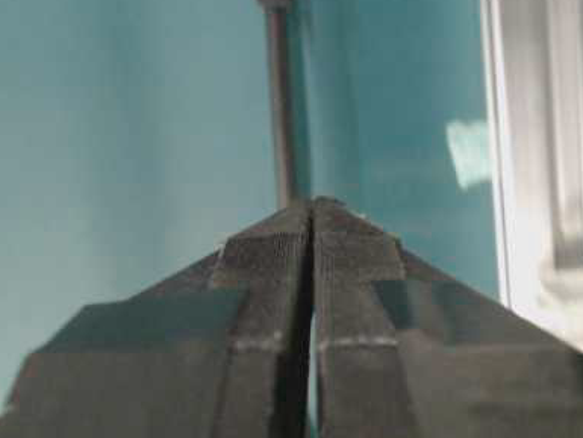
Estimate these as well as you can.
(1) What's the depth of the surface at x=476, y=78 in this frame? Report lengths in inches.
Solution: Maybe 9.9 inches.
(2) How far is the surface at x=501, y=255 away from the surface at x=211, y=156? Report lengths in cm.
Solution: Somewhere around 8.1 centimetres.
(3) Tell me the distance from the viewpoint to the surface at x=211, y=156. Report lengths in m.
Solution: The surface at x=211, y=156 sits about 0.263 metres away.
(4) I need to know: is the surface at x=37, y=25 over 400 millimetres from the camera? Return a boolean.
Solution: false
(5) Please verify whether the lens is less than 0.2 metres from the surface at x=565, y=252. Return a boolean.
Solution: false
